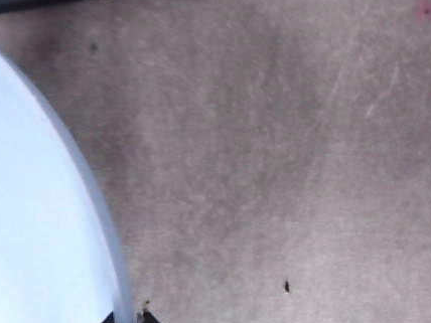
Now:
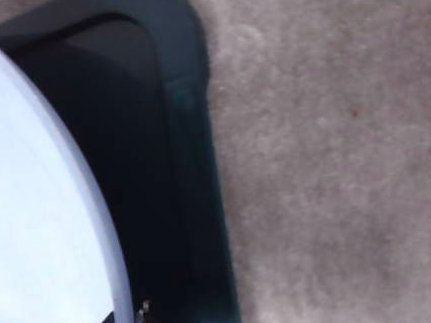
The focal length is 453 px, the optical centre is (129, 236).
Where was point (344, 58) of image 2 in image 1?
out of view
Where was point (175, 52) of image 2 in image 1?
out of view
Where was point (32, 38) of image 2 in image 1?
out of view
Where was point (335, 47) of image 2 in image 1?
out of view
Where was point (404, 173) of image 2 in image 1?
out of view
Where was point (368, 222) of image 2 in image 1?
out of view
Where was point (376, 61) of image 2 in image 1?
out of view
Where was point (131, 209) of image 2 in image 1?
out of view
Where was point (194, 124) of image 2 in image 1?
out of view
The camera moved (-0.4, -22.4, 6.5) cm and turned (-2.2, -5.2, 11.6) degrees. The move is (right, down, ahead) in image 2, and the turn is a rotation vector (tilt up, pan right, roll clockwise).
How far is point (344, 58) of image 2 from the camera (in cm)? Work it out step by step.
In image 1: out of view, so can't triangulate
Depth ≈ 12.2 cm
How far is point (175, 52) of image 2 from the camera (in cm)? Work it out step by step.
In image 1: out of view, so can't triangulate
Depth ≈ 13.4 cm
